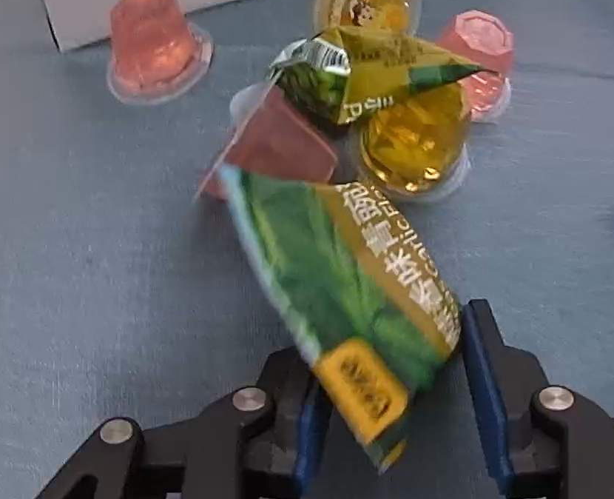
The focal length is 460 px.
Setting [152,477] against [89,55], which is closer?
[152,477]

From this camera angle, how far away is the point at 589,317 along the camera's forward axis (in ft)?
0.454

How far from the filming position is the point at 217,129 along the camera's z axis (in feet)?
0.532

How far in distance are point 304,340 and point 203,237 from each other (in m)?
0.070

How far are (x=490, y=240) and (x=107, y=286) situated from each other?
0.129 meters

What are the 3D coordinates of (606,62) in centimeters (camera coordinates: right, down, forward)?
(16.9, -10.6, 20.2)

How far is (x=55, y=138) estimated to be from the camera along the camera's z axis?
0.156 meters

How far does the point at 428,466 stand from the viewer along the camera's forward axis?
4.63 inches

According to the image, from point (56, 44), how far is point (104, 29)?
0.025 metres

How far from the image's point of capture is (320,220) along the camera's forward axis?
0.103 meters

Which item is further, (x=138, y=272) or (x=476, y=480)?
(x=138, y=272)

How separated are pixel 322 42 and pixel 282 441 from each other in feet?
0.350

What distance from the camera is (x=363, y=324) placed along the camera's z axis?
95mm

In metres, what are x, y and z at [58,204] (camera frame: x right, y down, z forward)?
(-0.090, -0.013, 0.145)

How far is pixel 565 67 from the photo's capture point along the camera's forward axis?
195mm

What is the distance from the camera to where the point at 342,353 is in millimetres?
88

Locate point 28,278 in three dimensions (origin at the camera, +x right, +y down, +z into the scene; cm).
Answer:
(-9.5, 1.3, 13.3)

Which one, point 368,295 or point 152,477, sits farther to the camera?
point 368,295

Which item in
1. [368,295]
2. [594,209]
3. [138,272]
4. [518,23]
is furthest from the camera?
[518,23]

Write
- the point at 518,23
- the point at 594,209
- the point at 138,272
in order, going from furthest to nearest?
the point at 518,23 → the point at 594,209 → the point at 138,272

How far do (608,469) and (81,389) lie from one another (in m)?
0.132

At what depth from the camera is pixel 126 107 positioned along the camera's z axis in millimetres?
164
